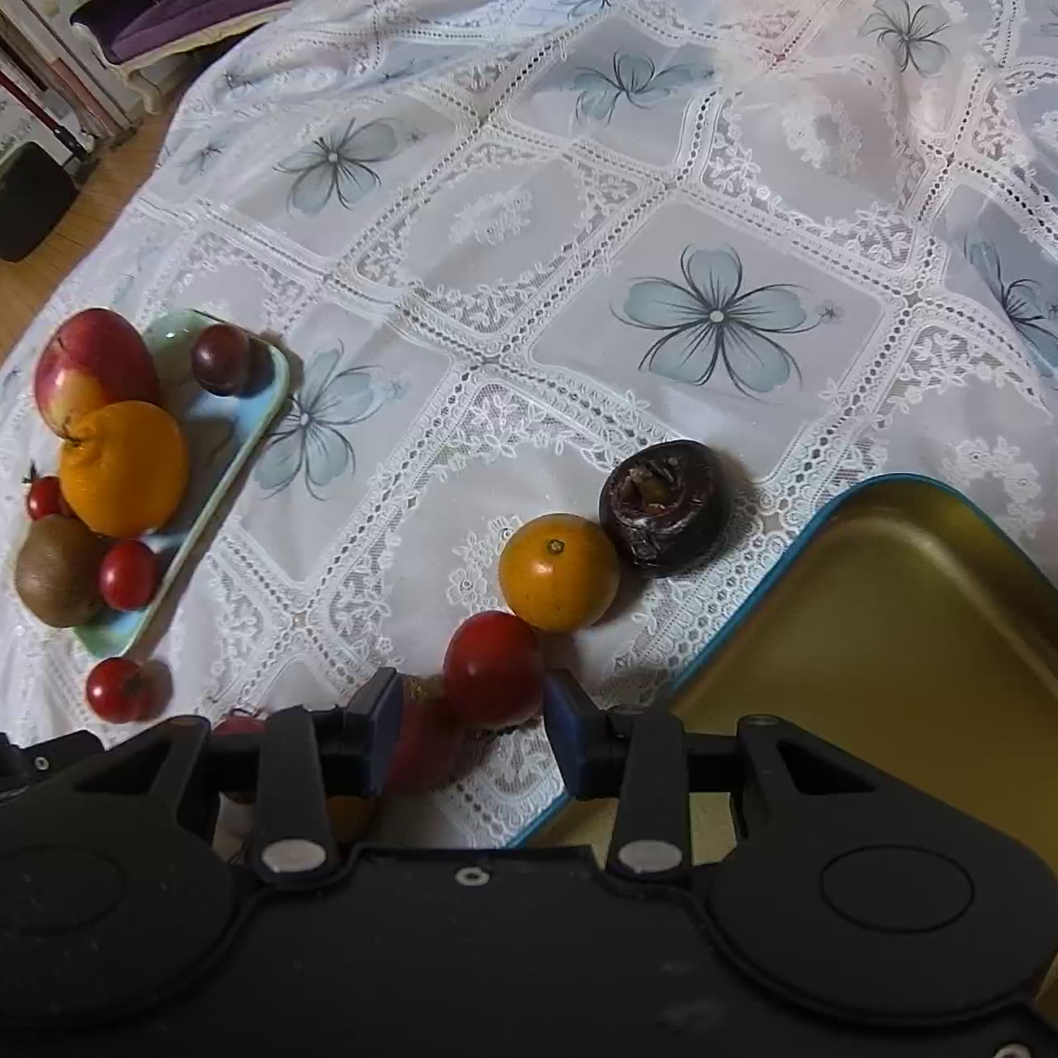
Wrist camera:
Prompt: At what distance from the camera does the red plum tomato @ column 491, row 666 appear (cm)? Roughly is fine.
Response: 18 cm.

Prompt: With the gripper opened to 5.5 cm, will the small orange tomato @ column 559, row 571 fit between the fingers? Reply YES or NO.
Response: YES.

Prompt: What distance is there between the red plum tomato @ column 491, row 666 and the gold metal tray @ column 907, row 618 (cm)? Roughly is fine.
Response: 14 cm.

